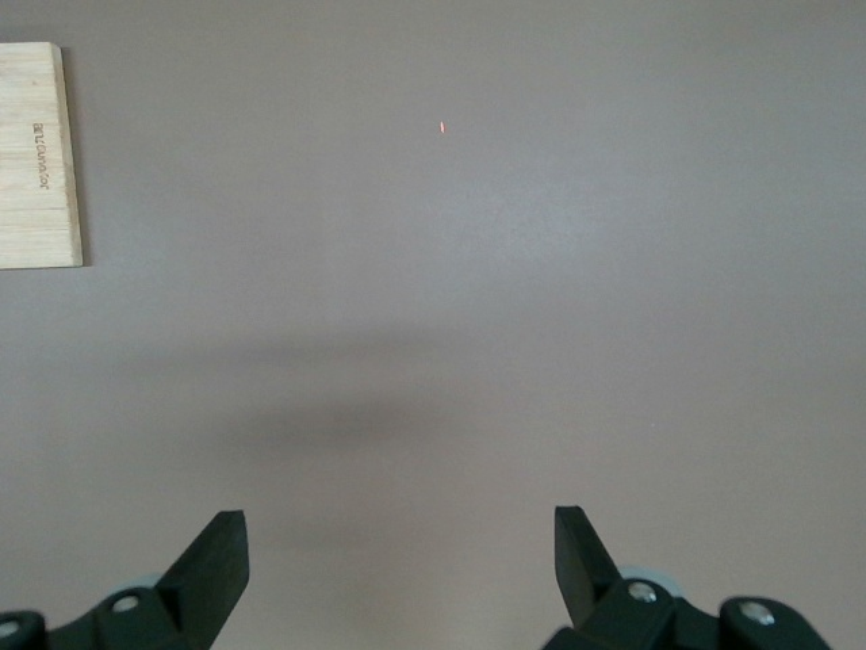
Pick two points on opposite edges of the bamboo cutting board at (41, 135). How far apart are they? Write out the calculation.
Actual span ~ 23.7 cm
Edge pixels: (41, 42), (41, 267)
Span in pixels = 267 - 42 = 225 px
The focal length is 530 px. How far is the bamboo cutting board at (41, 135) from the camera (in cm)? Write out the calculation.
Distance from the camera = focal length * actual span / span in pixels = 530 * 23.7 / 225 = 55.8 cm
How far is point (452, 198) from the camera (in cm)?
57.9
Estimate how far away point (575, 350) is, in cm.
59.7
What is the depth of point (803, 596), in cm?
62.6
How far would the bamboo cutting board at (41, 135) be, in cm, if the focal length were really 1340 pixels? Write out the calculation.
Distance from the camera = focal length * actual span / span in pixels = 1340 * 23.7 / 225 = 141.1 cm
